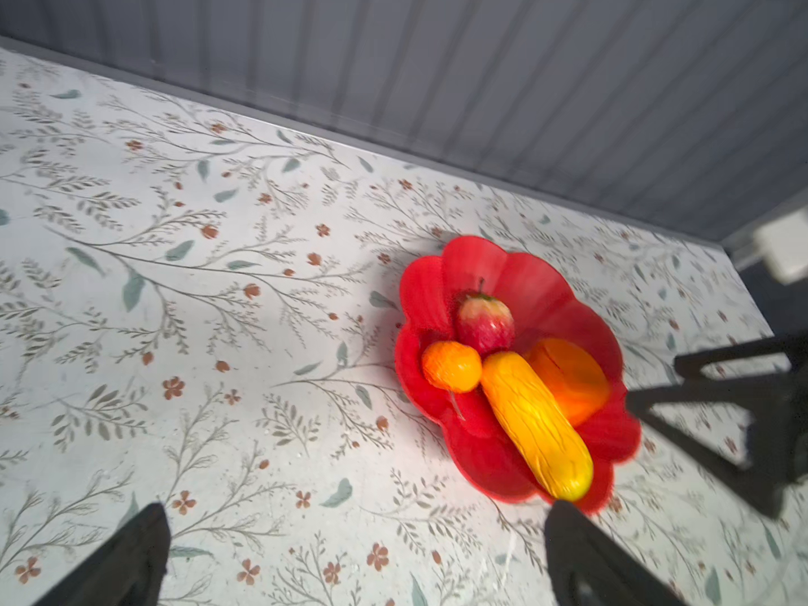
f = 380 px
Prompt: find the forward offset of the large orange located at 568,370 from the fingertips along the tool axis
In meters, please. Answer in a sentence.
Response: Ignoring sideways offset, the large orange located at 568,370 is ahead of the fingertips along the tool axis by 0.215 m.

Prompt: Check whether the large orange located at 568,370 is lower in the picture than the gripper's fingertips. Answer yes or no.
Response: No.

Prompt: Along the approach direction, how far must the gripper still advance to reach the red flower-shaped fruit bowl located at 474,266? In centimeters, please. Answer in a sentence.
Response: To be level with the red flower-shaped fruit bowl located at 474,266, the gripper must still advance 32.2 cm.

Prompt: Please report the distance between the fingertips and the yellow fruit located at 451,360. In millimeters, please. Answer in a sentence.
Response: The yellow fruit located at 451,360 lies roughly 248 mm from the fingertips.

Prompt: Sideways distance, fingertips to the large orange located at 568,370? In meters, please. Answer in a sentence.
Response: The lateral move that lines the hand up with the large orange located at 568,370 is 0.193 m right.

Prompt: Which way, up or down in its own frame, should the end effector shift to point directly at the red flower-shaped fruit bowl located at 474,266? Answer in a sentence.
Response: In gripper coordinates, the vertical direction toward the red flower-shaped fruit bowl located at 474,266 is down.

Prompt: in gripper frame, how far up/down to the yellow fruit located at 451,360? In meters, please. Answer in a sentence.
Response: The up/down offset of the yellow fruit located at 451,360 from the tool axis, in the gripper frame, is 0.099 m down.

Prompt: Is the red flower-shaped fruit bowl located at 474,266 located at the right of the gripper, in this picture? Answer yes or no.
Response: yes

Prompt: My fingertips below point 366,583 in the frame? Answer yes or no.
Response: No.

